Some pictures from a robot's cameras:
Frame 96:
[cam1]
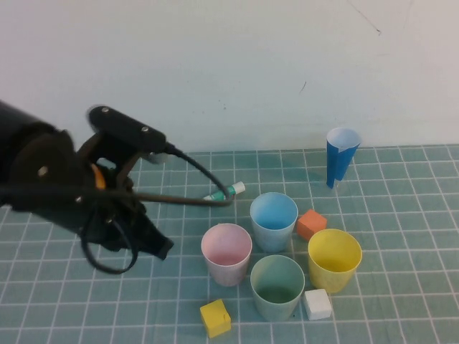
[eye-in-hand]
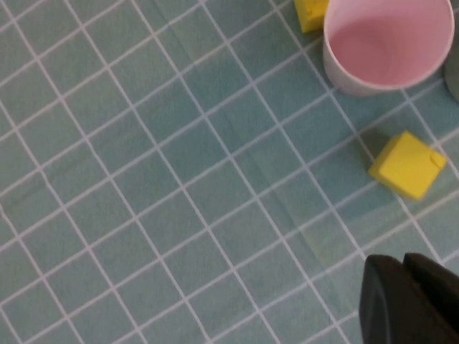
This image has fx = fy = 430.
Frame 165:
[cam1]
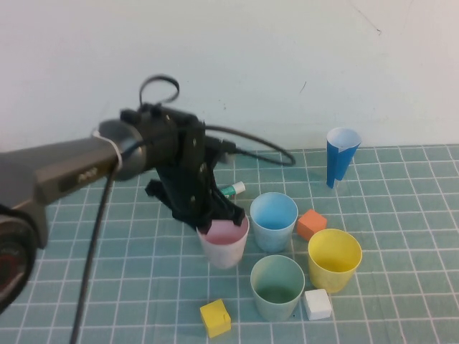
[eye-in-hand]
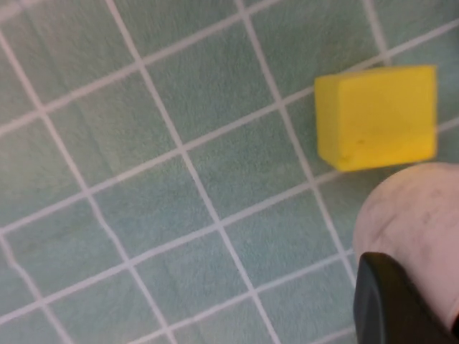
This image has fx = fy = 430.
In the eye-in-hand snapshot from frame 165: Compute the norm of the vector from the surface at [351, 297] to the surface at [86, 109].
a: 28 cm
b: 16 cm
b
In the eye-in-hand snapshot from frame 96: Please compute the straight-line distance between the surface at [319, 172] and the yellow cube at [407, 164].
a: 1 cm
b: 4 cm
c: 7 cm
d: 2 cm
c
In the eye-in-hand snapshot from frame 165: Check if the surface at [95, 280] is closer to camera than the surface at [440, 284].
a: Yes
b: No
b
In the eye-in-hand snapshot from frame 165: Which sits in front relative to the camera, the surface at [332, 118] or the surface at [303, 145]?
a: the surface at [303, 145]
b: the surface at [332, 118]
b
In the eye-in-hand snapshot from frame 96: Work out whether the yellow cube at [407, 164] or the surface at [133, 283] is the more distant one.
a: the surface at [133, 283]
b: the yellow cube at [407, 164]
a
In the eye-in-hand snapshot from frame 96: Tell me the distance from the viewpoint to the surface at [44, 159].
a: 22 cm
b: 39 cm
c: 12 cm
b
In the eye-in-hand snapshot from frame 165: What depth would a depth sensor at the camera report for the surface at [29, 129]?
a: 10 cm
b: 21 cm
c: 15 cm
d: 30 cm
b
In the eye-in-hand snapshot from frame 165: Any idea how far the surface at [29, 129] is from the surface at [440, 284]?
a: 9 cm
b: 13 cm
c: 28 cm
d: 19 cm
d
